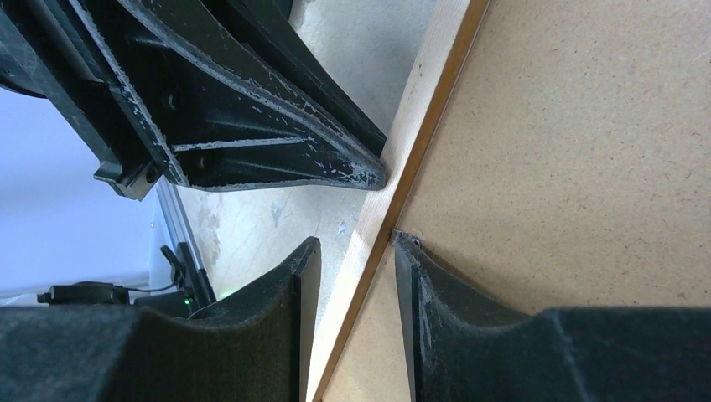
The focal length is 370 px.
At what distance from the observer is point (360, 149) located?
13.4cm

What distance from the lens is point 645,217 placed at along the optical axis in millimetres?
90

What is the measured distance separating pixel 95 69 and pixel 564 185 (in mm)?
141

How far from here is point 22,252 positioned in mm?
580

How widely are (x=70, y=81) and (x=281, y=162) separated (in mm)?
71

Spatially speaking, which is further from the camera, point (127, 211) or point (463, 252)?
point (127, 211)

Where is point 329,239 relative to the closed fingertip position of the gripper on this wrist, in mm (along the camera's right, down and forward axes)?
(-18, 5, 71)

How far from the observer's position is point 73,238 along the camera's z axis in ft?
2.00

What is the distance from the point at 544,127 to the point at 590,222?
0.100 feet

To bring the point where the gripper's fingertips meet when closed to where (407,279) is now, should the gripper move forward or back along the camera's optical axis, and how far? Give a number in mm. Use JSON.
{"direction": "back", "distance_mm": 39}

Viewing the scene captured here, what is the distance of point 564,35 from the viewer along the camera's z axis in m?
0.10

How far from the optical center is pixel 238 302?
0.08 meters

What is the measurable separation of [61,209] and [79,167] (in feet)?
0.28

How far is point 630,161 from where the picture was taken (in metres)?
0.09

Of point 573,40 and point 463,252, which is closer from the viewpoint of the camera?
point 573,40

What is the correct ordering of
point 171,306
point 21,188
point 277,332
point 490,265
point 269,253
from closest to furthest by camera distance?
point 277,332 < point 490,265 < point 269,253 < point 171,306 < point 21,188

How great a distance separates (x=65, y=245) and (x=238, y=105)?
2.210 ft

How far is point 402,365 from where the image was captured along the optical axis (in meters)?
0.16

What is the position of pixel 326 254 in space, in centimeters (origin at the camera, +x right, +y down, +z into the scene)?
(-2.2, 2.9, 22.4)

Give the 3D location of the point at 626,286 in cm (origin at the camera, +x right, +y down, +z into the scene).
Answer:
(6.9, 2.1, 9.4)

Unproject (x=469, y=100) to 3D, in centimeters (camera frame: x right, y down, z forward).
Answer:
(3.8, -3.8, 12.8)

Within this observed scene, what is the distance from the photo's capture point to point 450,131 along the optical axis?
135 millimetres

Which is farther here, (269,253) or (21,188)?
(21,188)

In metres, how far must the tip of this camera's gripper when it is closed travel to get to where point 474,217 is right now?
0.05

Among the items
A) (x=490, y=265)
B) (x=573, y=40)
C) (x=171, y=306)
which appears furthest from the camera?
(x=171, y=306)

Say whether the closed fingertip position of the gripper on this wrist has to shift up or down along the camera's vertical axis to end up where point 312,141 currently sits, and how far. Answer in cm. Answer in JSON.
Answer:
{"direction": "up", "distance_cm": 4.0}
